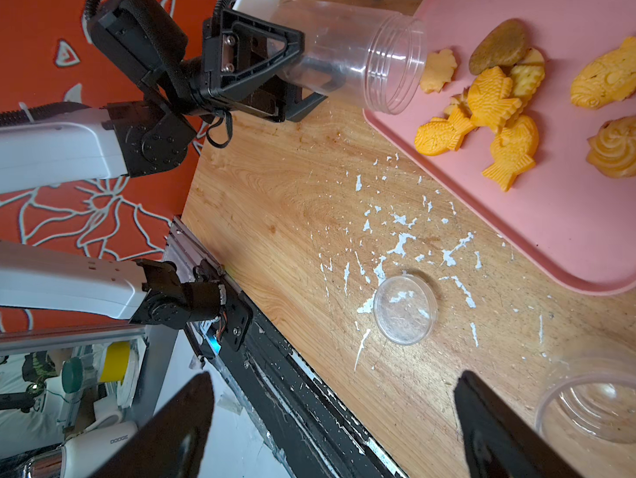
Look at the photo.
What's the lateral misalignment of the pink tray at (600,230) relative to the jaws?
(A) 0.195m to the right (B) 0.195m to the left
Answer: A
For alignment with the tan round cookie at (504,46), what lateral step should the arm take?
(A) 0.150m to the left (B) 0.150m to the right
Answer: B
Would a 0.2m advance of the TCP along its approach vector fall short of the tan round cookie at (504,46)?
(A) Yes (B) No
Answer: A
